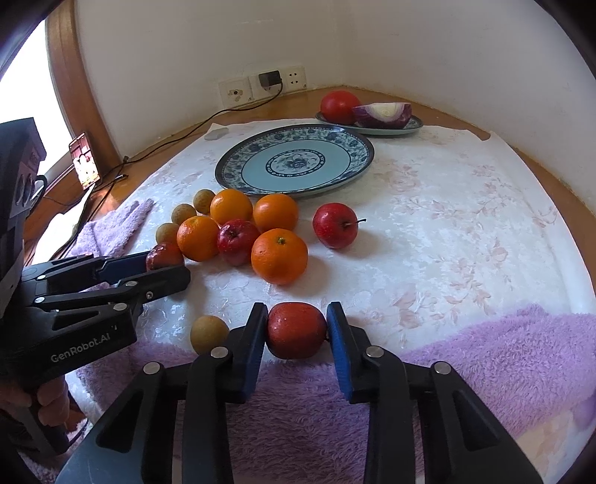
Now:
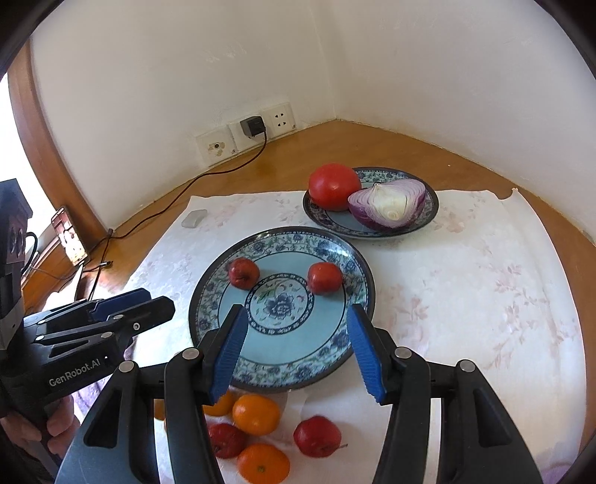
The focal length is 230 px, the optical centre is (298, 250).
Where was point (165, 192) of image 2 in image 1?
[183, 128]
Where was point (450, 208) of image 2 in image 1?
[433, 133]
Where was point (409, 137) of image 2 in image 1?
[405, 100]
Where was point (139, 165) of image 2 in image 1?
[164, 101]
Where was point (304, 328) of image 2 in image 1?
[318, 171]
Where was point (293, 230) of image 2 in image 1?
[308, 126]
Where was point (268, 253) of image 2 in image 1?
[286, 141]
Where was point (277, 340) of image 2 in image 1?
[295, 179]
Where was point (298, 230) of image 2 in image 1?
[311, 126]
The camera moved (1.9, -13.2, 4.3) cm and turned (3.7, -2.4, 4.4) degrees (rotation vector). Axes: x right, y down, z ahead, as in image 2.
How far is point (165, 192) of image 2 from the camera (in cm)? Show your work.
Match in image 1: (183, 128)
Lens distortion: too large to triangulate
Depth by eye ≈ 50.5 cm
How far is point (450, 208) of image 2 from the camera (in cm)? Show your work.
Match in image 1: (433, 133)
Lens distortion: too large to triangulate
Depth by eye ≈ 25.0 cm
